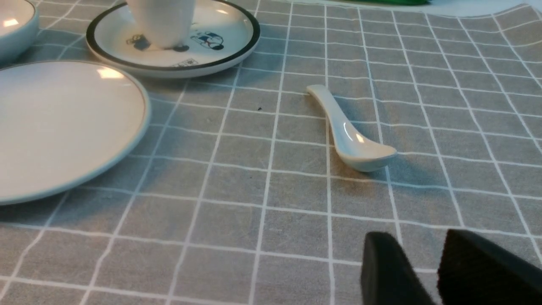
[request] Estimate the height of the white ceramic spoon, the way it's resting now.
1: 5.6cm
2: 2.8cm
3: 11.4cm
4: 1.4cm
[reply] 2
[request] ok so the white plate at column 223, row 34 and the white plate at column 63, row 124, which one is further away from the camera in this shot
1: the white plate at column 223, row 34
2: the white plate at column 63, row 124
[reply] 1
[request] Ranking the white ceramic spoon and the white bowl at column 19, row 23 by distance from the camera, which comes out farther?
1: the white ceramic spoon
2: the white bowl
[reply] 2
